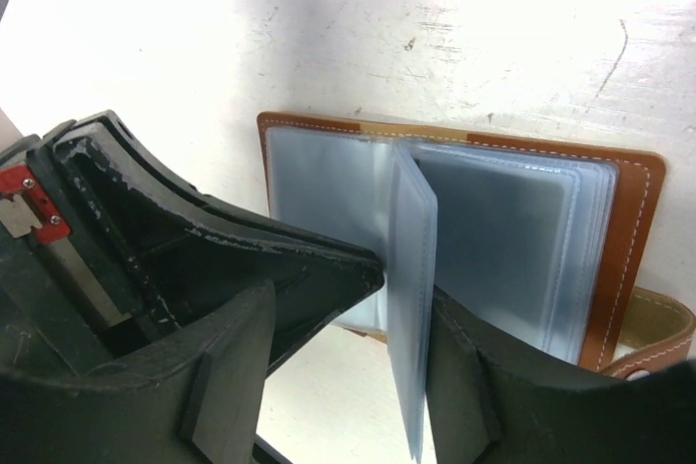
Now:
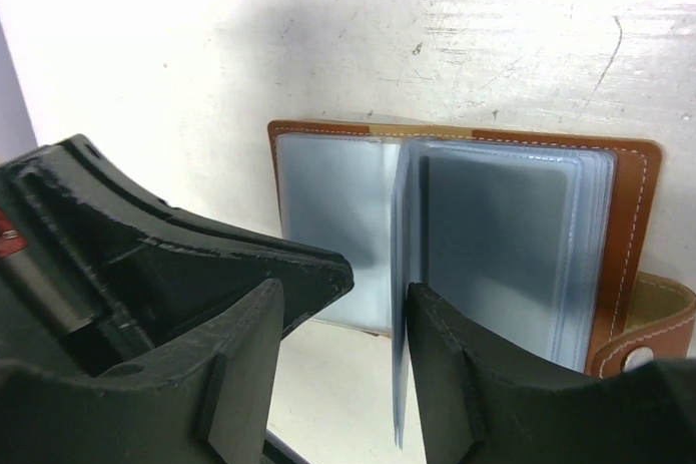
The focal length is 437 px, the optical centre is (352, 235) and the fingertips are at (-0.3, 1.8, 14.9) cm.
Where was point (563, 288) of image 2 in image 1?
[553, 302]
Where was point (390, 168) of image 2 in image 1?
[380, 169]
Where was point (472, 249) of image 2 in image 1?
[462, 258]
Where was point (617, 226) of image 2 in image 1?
[615, 241]
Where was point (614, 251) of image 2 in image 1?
[610, 265]
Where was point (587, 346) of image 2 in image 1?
[578, 360]
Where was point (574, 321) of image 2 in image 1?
[564, 336]
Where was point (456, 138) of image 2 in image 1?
[449, 141]
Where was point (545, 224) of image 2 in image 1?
[539, 236]
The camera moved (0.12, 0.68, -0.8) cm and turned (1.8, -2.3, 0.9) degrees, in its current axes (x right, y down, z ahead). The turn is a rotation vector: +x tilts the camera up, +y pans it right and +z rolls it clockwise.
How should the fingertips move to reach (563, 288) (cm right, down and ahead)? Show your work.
Match in image 1: (553, 302)
Lens distortion: small
Without the rotation = (553, 302) rotated by (-1.8, 2.3, -0.9) degrees = (577, 314)
Parallax in y = 314 - 288 = 26 px
Pixels from centre = 314 - 235 = 79 px
Depth = (focal length × move down - pixels from centre × move ahead) / parallax = (437 × 0.68 - 79 × (-0.8)) / 26 = (297.16 - (-63.2)) / 26 = 360.36 / 26 = 13.9 cm
Right of the camera = (x - centre x) × depth / focal length = (563 - 352) × 13.9 / 437 = 6.7 cm
Down from the camera = (y - centre y) × depth / focal length = (288 - 235) × 13.9 / 437 = 1.7 cm
Offset = (right, down, depth) - fingertips = (6.7, 1.7, 13.9) - (-0.3, 1.8, 14.9) = (7.0, -0.1, -1.0) cm
Is that point where the fingertips would close? no
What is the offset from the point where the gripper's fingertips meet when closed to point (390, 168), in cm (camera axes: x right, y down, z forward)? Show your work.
Match in image 1: (380, 169)
Lens distortion: small
Without the rotation = (380, 169) rotated by (-1.8, 2.3, -0.9) degrees = (397, 182)
Parallax in y = 182 - 168 = 14 px
Pixels from centre = 182 - 235 = -53 px
Depth = (focal length × move down - pixels from centre × move ahead) / parallax = (437 × 0.68 - (-53) × (-0.8)) / 14 = (297.16 - 42.4) / 14 = 254.76 / 14 = 18.2 cm
Right of the camera = (x - centre x) × depth / focal length = (390 - 352) × 18.2 / 437 = 1.6 cm
Down from the camera = (y - centre y) × depth / focal length = (168 - 235) × 18.2 / 437 = -2.8 cm
Offset = (right, down, depth) - fingertips = (1.6, -2.8, 18.2) - (-0.3, 1.8, 14.9) = (1.9, -4.6, 3.3) cm
Is that point where the fingertips would close? no
